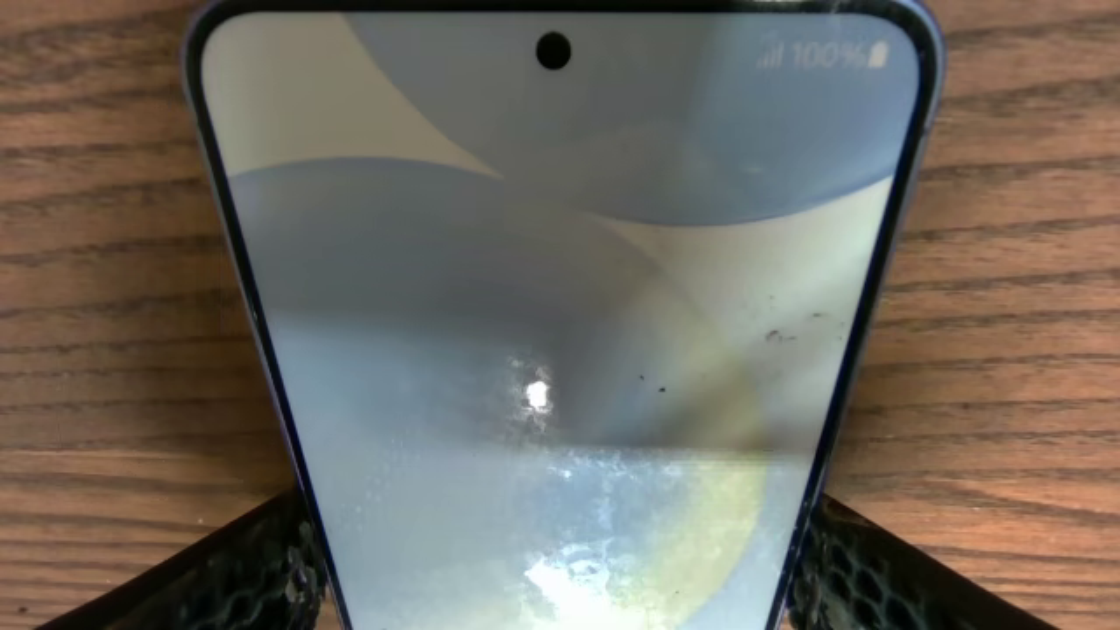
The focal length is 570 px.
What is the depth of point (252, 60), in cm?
5.5
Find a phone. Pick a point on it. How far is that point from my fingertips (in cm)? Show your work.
Where the fingertips would meet: pixel (555, 517), depth ≈ 9.5 cm
Phone: pixel (562, 195), depth ≈ 6.0 cm
Forward = object depth - fingertip depth = 6.0 - 9.5 = -3.5 cm
Right of the fingertips ≈ 0.1 cm
Down from the fingertips ≈ -4.6 cm
Distance = √(forward² + right² + down²) = √((-3.5)² + 0.1² + (-4.6)²) = 5.8 cm
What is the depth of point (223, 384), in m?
0.084
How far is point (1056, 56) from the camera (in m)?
0.062
